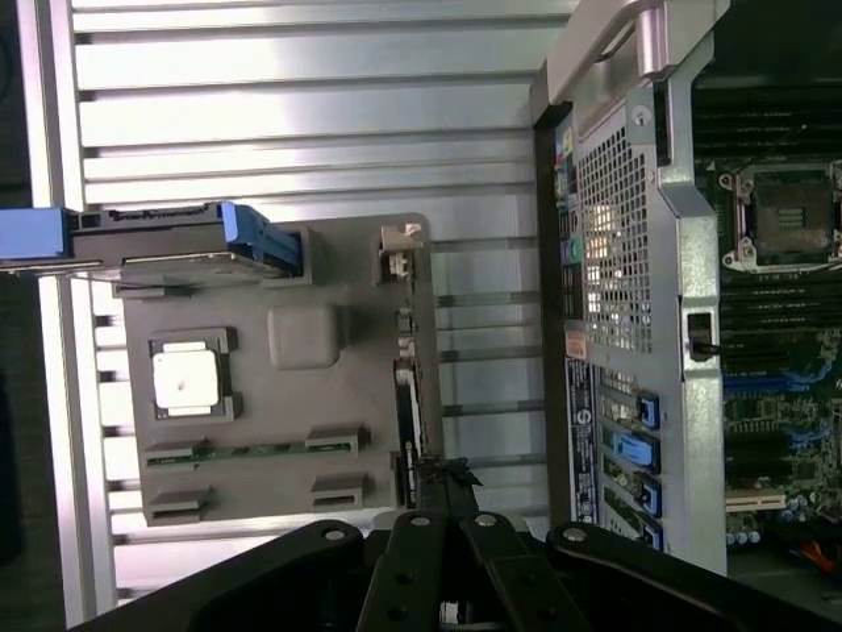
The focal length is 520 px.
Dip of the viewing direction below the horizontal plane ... 88°
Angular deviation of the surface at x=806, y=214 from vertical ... 89°
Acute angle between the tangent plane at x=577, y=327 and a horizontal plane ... 88°
